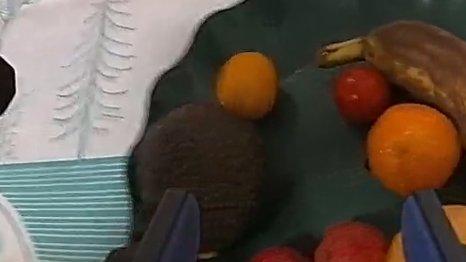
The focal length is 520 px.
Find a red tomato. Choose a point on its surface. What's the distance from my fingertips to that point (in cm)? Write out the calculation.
Where the fingertips would meet: pixel (303, 209), depth ≈ 12.9 cm
Red tomato: pixel (361, 89), depth ≈ 24.4 cm
Forward = object depth − fingertip depth = 24.4 − 12.9 = 11.5 cm
Right of the fingertips ≈ 2.8 cm
Down from the fingertips ≈ -2.5 cm
Total distance = √(forward² + right² + down²) = √(11.5² + 2.8² + (-2.5)²) = 12.1 cm
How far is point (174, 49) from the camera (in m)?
0.33
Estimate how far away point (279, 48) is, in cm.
28.9
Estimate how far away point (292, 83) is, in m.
0.28
